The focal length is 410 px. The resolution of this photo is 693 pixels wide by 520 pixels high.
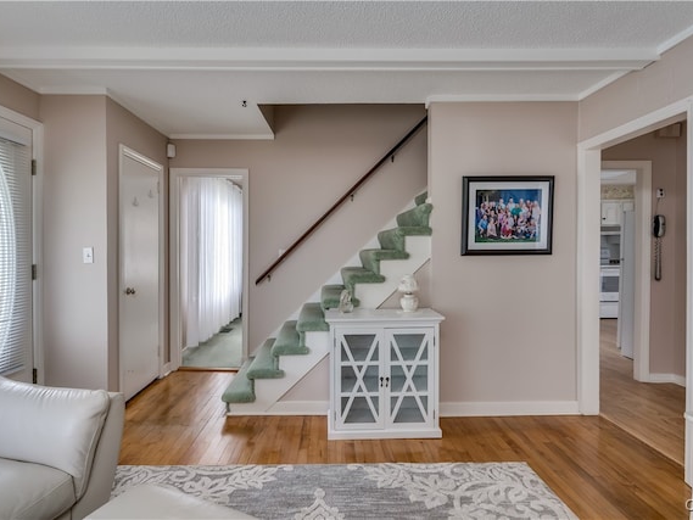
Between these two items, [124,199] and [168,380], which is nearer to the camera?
[124,199]

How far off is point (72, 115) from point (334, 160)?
7.21ft

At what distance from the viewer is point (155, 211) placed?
12.4 feet

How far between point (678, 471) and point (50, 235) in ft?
14.0

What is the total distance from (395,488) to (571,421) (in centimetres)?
162

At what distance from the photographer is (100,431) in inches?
63.8

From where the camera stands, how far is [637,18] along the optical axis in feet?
6.86

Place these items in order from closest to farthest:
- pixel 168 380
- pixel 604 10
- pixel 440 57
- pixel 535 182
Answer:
1. pixel 604 10
2. pixel 440 57
3. pixel 535 182
4. pixel 168 380

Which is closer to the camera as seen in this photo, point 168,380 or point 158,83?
point 158,83

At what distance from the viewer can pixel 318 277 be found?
4.12 meters

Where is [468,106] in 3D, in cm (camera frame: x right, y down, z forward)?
(92, -116, 306)

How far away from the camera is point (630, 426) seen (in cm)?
288

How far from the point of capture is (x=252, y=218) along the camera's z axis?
409 cm

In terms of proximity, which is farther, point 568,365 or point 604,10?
point 568,365

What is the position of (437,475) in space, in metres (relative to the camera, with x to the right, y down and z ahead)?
(0.51, 1.20, 2.25)

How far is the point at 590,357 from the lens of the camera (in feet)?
10.1

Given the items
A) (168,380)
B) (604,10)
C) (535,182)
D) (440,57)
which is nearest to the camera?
(604,10)

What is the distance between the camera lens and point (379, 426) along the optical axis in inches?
107

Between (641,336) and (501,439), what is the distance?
2.10 meters

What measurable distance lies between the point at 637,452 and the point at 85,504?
2996mm

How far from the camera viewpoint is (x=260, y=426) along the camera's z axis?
287 cm

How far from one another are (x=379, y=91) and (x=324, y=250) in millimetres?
1684

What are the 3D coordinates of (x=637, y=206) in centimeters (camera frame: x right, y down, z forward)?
(273, -50, 381)
